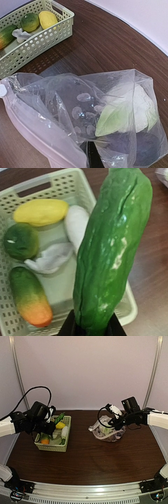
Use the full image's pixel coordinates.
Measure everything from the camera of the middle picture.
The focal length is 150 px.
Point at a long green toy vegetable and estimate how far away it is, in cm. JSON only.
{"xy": [113, 247], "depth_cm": 7.5}
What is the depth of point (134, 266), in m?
0.293
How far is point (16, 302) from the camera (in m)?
0.220
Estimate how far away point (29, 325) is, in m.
0.245
